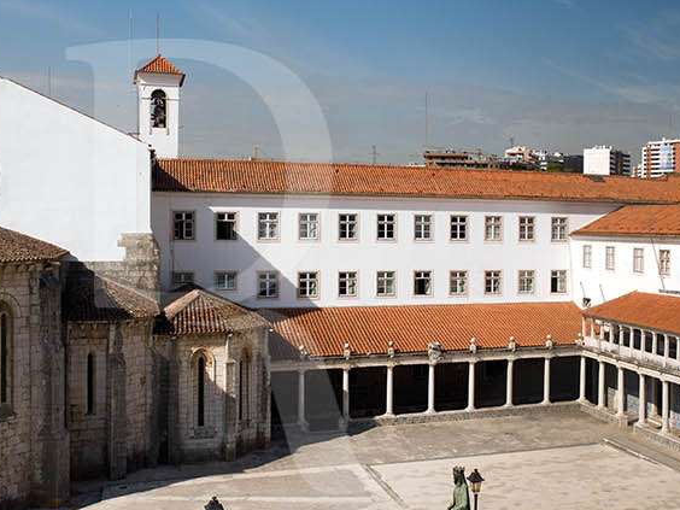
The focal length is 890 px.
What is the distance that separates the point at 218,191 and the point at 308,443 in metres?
10.3

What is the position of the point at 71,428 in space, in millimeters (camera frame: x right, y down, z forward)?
(-7872, 5081, 25342)

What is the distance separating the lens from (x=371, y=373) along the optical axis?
36.7 metres

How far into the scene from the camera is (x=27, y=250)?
23.2m

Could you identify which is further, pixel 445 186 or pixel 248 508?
pixel 445 186

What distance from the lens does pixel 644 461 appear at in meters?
29.0

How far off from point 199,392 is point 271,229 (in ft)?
31.4

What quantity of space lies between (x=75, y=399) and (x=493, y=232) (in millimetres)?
20296

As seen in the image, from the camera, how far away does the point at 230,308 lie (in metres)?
28.9

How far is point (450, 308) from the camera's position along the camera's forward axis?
1480 inches

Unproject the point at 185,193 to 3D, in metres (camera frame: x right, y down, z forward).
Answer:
(-5.96, -2.34, 33.64)

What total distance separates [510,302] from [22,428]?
22928 mm

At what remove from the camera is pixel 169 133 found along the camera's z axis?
35.8 m

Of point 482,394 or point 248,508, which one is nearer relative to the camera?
point 248,508

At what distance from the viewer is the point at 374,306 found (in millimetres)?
36785

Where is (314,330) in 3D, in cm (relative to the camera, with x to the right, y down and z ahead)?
(-103, 288, 3357)

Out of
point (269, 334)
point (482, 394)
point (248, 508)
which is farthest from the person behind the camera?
point (482, 394)

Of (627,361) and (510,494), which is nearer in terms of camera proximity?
(510,494)

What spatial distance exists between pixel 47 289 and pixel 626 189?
93.4 ft

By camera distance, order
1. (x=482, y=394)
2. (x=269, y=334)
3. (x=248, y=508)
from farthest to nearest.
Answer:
(x=482, y=394), (x=269, y=334), (x=248, y=508)

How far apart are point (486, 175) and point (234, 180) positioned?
11724mm

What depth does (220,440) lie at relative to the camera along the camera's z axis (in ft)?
90.2

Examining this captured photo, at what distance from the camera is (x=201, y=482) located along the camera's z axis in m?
25.5
